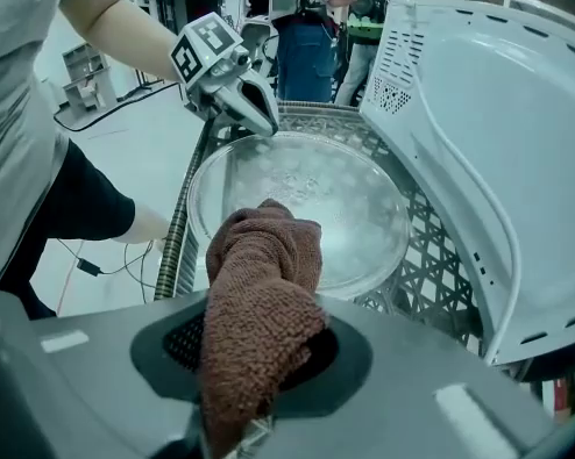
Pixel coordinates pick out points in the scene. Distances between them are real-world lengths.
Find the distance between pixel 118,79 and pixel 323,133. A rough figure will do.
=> Approx. 3736mm
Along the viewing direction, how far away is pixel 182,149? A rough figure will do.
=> Approx. 1194mm
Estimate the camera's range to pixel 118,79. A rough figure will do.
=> Approx. 1396mm
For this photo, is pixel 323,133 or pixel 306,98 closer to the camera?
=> Pixel 323,133
